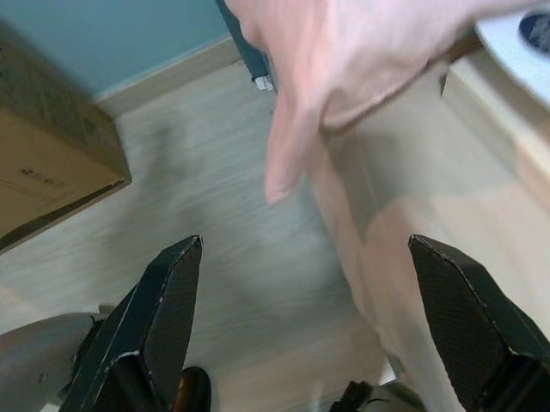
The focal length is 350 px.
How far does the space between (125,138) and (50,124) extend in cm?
23.1

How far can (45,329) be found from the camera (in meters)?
0.281

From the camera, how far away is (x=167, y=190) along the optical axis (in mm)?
767

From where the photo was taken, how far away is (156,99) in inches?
33.02

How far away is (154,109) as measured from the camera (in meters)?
0.836

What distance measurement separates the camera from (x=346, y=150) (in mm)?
227

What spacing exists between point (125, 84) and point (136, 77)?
2.9 cm

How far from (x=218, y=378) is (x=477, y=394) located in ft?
1.989

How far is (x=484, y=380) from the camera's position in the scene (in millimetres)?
72

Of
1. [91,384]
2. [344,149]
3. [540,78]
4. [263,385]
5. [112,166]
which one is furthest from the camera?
[112,166]

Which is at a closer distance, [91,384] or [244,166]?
[91,384]

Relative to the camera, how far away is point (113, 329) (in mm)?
69

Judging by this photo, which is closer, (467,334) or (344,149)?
(467,334)

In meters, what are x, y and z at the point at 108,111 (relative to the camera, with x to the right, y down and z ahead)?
(-0.395, -0.219, 0.824)

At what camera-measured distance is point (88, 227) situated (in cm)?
78.6

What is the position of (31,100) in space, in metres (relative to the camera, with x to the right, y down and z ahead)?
(-0.407, -0.171, 0.578)

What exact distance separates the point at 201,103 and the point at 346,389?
0.661 metres

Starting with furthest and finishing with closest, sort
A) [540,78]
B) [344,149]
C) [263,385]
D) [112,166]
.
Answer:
[112,166]
[263,385]
[344,149]
[540,78]

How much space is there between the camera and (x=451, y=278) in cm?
8.6

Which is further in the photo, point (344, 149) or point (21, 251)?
point (21, 251)

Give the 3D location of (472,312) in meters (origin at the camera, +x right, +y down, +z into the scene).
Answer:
(0.044, 0.025, 0.076)

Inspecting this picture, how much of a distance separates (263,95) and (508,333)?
0.771 meters

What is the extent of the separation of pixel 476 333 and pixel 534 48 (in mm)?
145
